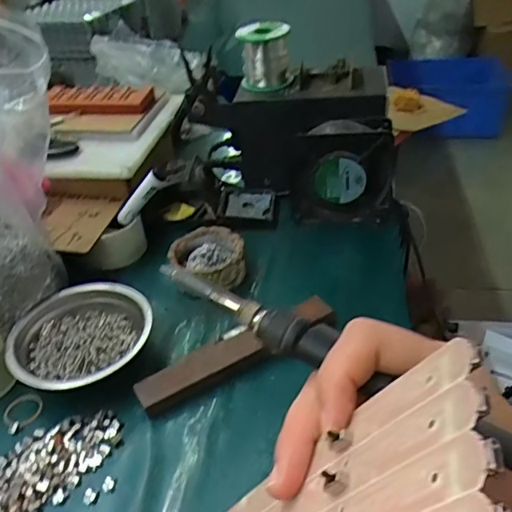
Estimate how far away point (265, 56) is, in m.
0.650
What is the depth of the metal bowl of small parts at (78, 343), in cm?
49.7
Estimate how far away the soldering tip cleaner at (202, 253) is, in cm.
58.6
